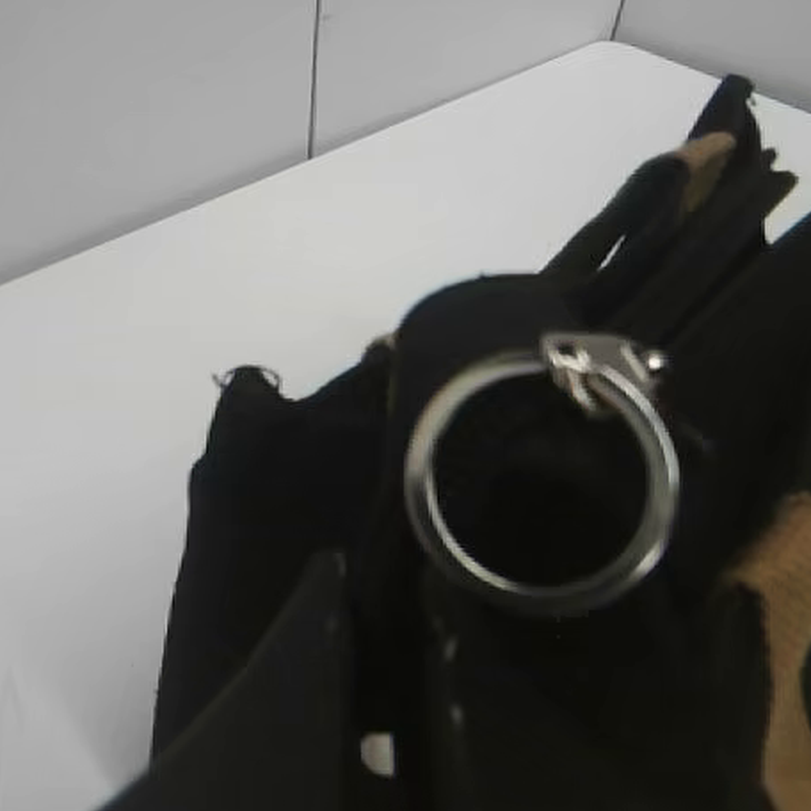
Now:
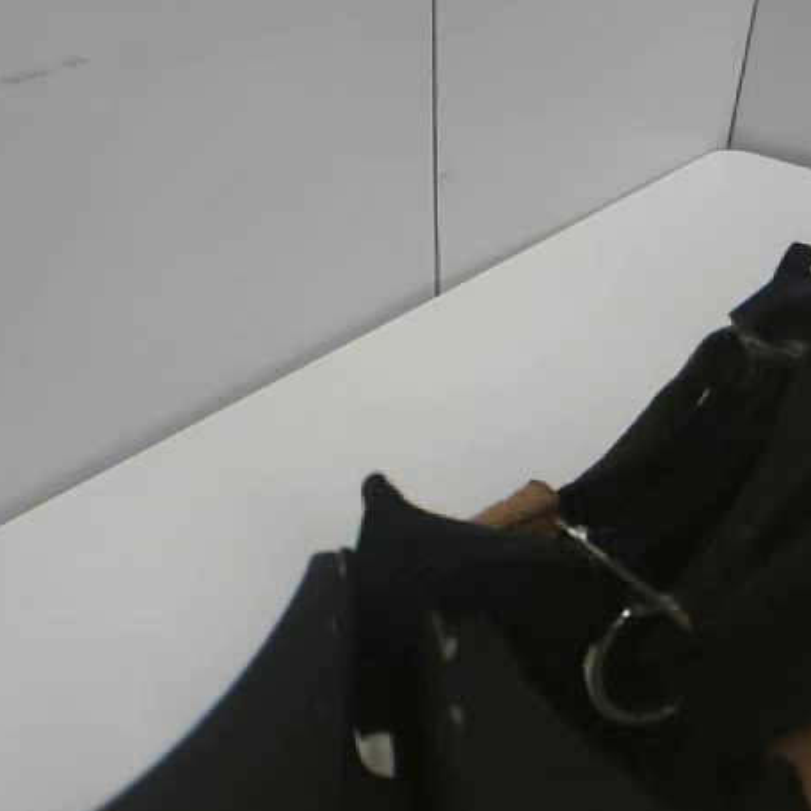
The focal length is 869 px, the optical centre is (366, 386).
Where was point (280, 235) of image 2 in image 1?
[136, 57]
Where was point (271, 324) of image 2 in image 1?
[121, 167]
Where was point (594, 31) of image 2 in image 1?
out of view
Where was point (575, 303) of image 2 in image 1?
[458, 178]
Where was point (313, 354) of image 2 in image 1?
[170, 210]
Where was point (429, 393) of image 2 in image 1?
[301, 260]
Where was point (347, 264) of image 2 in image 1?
[214, 106]
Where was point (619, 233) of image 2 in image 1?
[504, 112]
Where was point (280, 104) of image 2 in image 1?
out of view
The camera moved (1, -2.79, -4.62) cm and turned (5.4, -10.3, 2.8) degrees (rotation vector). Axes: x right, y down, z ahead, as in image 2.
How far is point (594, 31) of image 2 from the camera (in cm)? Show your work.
Same point in image 1: out of view, so can't triangulate
Depth ≈ 58.3 cm
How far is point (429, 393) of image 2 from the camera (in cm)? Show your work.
Same point in image 1: (301, 260)
Lens distortion: small
Corrected for the turn = (301, 260) rotated by (-5.4, 10.3, -2.8) degrees = (454, 342)
Parallax in y = 342 - 393 = -51 px
Pixels from centre = 342 - 386 = -44 px
Depth = (focal length · move down - pixels from centre · move ahead) / parallax = (869 · (-2.79) - (-44) · (-4.62)) / (-51) = (-2424.51 - 203.28) / (-51) = -2627.79 / (-51) = 51.5 cm
